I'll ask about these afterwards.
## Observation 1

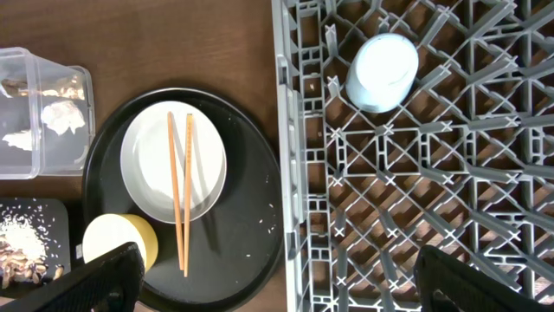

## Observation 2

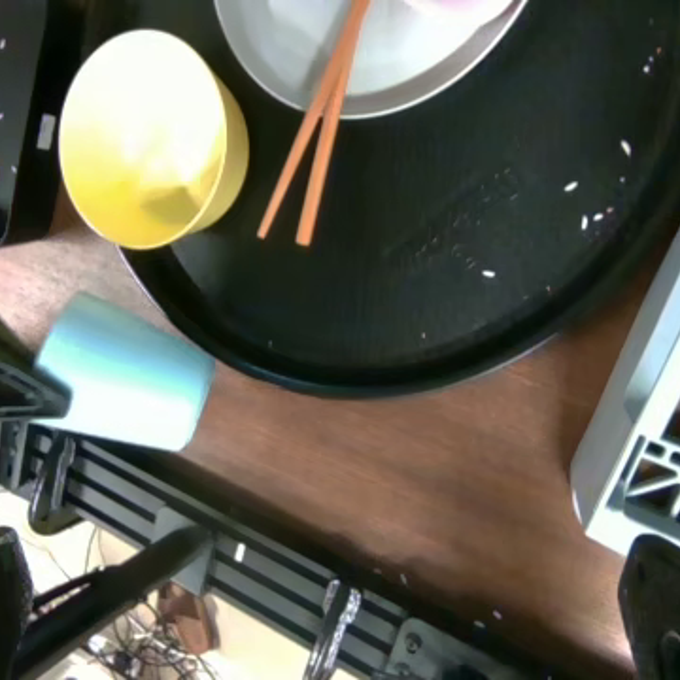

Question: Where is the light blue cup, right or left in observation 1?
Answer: right

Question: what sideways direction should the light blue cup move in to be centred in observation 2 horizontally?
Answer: right

